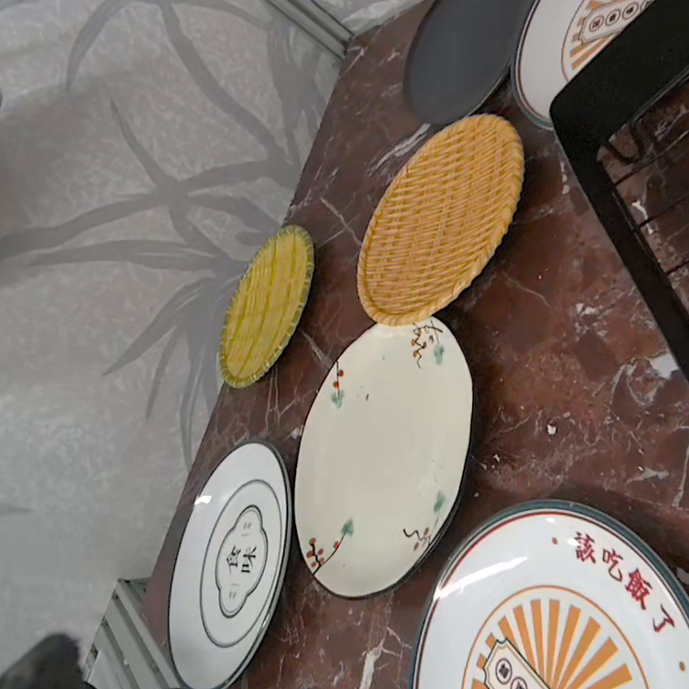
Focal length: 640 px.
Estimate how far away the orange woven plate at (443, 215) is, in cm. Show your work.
Real span ≈ 17.7 cm
Edges: (375, 318), (506, 121)
Span in the image = √((506 − 375)² + (318 − 121)²) = 237 px
Depth = focal length × real span ÷ span in the image = 640 × 17.7 ÷ 237 = 47.8 cm
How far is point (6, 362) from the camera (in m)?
0.710
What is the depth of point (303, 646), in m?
0.478
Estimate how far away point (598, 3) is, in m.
0.479
